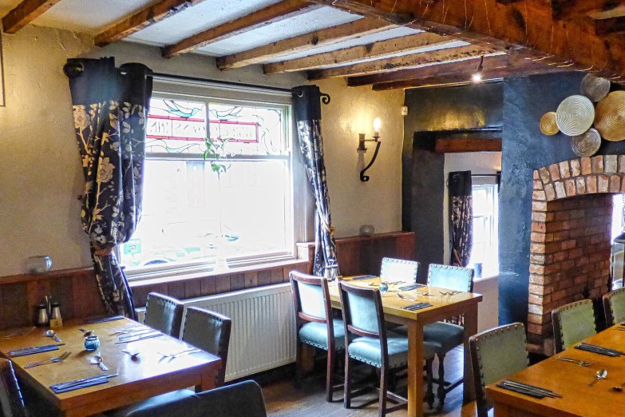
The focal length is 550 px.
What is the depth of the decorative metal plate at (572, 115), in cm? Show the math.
Edges: (574, 94), (574, 136)
True span: about 30.0 cm
Apparent span = 136 - 94 = 42 px
Distance from the camera = focal length * true span / apparent span = 550 * 30.0 / 42 = 392.9 cm
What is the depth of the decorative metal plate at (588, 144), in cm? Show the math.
Edges: (572, 150), (601, 135)
True span: about 22.1 cm
Apparent span = sqrt((601 - 572)^2 + (150 - 135)^2) = 33 px
Distance from the camera = focal length * true span / apparent span = 550 * 22.1 / 33 = 368.3 cm
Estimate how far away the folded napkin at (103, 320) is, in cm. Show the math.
Edges: (84, 324), (126, 318)
True span: about 26.1 cm
Apparent span = sqrt((126 - 84)^2 + (324 - 318)^2) = 42 px
Distance from the camera = focal length * true span / apparent span = 550 * 26.1 / 42 = 341.8 cm
